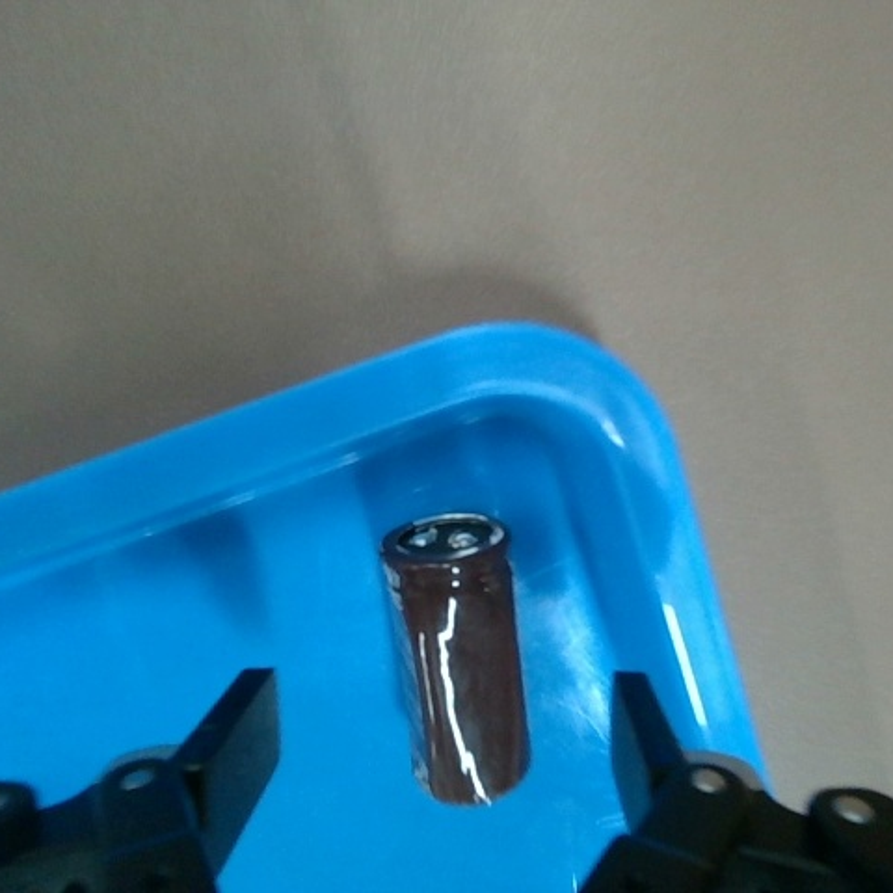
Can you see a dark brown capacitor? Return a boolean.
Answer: true
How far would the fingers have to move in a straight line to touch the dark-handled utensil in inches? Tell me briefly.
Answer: I can't see the dark-handled utensil here.
